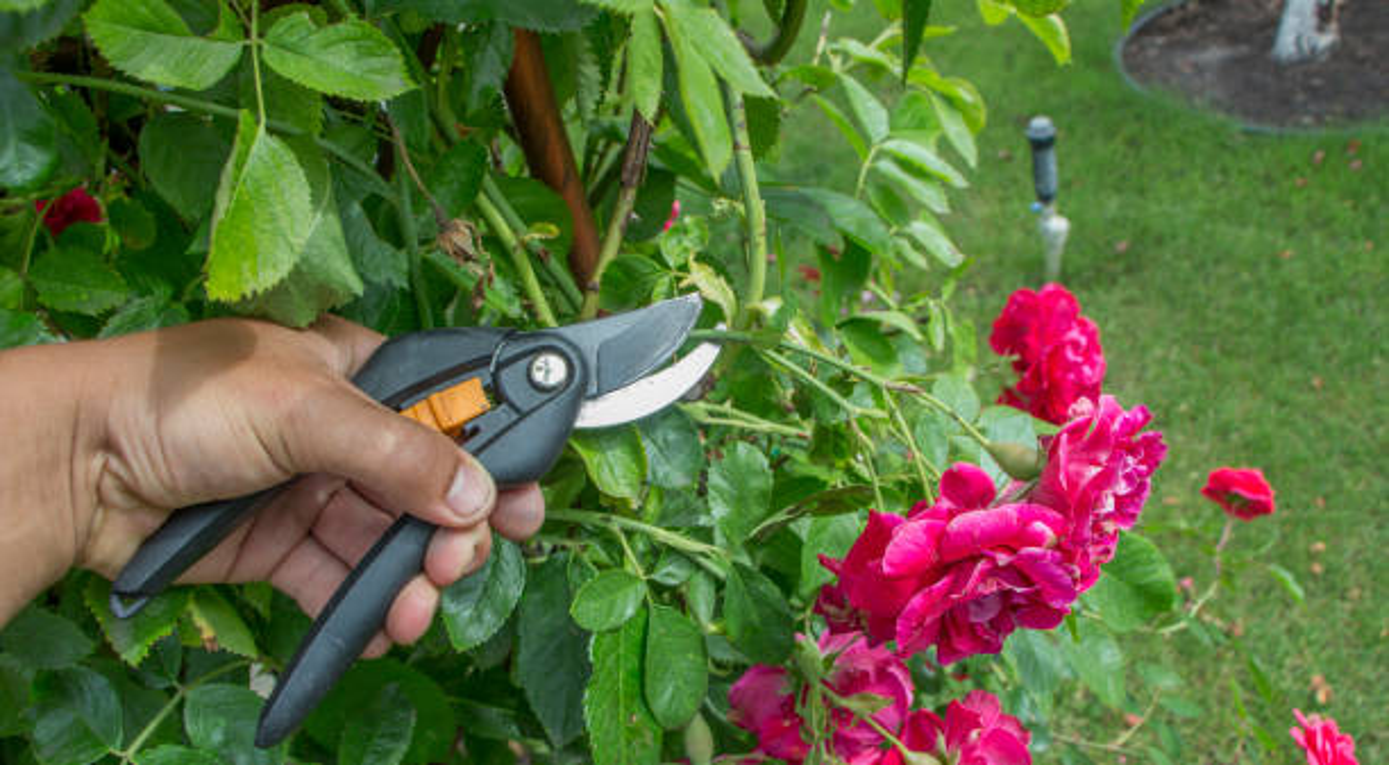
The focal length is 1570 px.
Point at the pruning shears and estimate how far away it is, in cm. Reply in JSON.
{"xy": [484, 418], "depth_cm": 48.4}
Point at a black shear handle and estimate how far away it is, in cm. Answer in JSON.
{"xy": [407, 539], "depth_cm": 46.8}
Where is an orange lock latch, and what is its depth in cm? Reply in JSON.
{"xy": [450, 407], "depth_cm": 48.0}
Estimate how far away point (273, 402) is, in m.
0.440
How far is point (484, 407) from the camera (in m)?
0.482
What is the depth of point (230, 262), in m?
0.351
